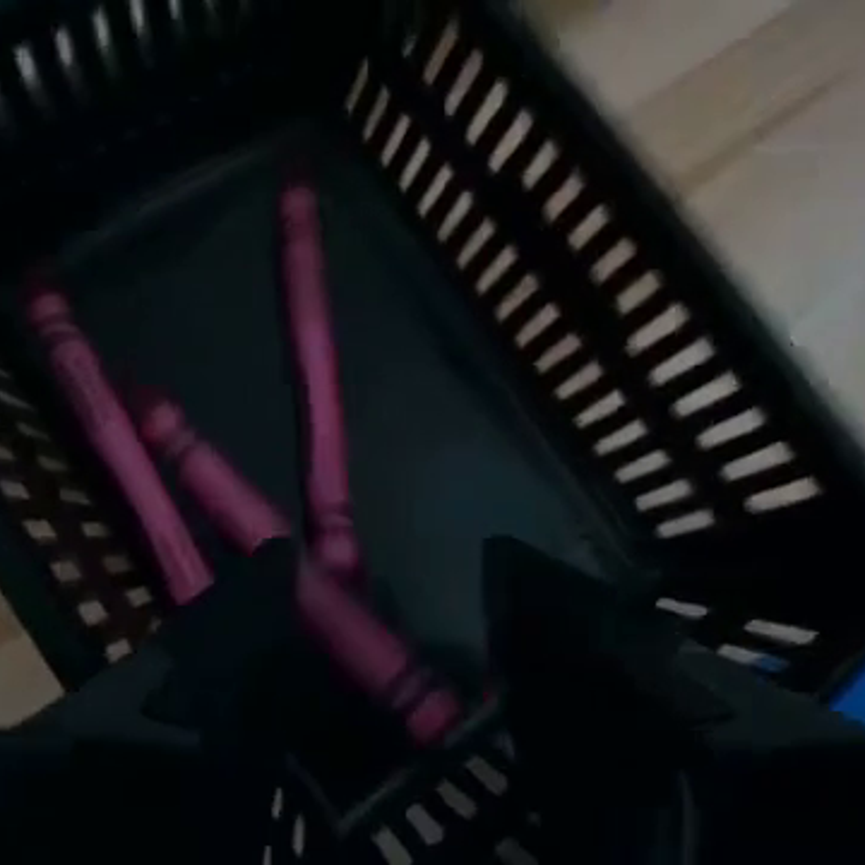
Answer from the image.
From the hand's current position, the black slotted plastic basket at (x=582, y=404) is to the right.
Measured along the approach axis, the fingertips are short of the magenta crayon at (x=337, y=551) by 39 mm.
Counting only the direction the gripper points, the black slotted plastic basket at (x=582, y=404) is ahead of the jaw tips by 51 mm.
